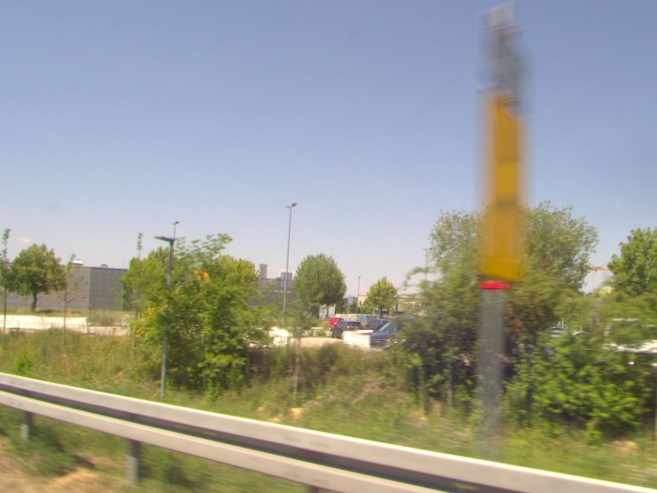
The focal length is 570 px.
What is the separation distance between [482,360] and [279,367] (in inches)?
270

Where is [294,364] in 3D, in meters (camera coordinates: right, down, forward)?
(-1.07, 3.60, 18.19)

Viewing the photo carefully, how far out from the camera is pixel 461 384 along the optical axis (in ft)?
47.8

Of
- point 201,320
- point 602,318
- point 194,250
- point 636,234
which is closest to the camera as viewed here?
point 602,318

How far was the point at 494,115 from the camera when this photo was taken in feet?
8.70

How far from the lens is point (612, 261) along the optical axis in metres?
40.5

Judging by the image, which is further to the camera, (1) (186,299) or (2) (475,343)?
(1) (186,299)

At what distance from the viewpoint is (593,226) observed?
29.4 m

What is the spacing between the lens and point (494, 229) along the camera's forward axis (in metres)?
2.61

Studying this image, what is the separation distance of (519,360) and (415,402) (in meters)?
3.13

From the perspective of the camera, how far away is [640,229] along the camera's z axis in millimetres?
40714

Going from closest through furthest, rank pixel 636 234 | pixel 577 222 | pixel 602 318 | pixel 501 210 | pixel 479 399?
pixel 501 210 < pixel 602 318 < pixel 479 399 < pixel 577 222 < pixel 636 234

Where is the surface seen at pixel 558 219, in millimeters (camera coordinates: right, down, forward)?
(12023, -1420, 28805)

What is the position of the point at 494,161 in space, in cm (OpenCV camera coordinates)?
(76, -38, 259)

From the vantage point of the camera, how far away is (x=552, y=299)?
13.8 m

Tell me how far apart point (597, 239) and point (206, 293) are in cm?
2162

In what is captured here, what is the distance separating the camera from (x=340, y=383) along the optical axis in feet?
53.7

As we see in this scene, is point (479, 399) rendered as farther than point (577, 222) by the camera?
No

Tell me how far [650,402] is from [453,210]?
74.4 ft

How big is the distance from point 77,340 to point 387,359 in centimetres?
1371

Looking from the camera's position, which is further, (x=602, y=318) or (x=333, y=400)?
(x=333, y=400)

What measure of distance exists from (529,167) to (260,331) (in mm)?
15665

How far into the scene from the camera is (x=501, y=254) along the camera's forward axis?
2958mm
